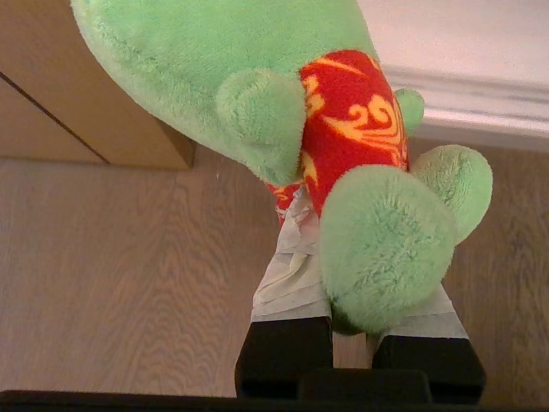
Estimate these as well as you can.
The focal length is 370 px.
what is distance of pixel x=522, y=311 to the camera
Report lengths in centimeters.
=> 64.1 cm
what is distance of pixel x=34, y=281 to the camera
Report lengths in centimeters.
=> 68.2 cm
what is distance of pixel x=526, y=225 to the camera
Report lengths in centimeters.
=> 68.4 cm
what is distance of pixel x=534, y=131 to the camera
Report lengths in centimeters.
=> 67.6 cm
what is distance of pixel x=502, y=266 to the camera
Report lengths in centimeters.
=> 66.5 cm
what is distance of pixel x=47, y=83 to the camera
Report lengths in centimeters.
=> 48.0 cm
